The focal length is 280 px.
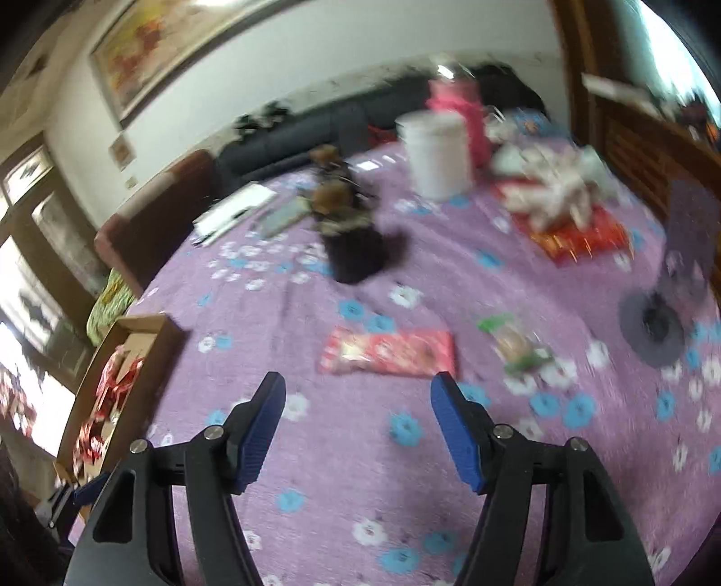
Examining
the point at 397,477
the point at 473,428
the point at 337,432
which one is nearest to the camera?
the point at 473,428

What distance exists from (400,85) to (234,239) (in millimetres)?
1189

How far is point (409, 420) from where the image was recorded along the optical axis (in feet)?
0.552

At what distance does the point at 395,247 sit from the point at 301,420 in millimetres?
190

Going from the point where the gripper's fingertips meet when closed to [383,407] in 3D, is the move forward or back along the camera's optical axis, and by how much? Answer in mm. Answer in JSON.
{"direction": "forward", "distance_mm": 51}

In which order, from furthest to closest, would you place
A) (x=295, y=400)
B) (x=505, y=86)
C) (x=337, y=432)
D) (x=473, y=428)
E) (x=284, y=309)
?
(x=505, y=86), (x=284, y=309), (x=295, y=400), (x=337, y=432), (x=473, y=428)

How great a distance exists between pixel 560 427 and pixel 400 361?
121 millimetres

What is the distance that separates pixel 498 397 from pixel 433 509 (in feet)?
0.270

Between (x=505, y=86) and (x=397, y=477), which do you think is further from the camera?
(x=505, y=86)

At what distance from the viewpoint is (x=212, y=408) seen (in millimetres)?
220

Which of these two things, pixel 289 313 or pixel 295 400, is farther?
pixel 289 313

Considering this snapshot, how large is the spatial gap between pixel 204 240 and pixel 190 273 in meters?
0.117

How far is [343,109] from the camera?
1.121 m

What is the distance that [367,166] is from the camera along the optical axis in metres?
0.352

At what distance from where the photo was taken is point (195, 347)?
0.286 m

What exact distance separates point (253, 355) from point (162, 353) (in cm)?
14.4

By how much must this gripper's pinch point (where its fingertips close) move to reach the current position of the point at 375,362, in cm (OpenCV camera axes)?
(1.0, 0.5, 6.0)

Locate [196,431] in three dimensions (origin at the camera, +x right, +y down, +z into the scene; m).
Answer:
(-0.151, 0.120, 0.206)

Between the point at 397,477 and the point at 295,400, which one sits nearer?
the point at 397,477

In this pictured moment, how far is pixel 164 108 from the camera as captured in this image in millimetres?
1233

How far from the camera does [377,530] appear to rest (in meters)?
0.123

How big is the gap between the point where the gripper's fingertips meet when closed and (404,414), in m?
0.064

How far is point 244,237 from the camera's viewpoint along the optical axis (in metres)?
0.450

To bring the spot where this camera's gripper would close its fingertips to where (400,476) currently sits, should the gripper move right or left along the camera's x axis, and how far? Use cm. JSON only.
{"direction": "right", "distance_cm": 2.4}

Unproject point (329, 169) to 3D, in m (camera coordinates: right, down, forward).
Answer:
(-0.044, -0.197, 0.376)

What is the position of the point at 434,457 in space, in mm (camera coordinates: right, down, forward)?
(46, 95, 146)

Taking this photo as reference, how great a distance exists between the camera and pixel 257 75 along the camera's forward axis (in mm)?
1133
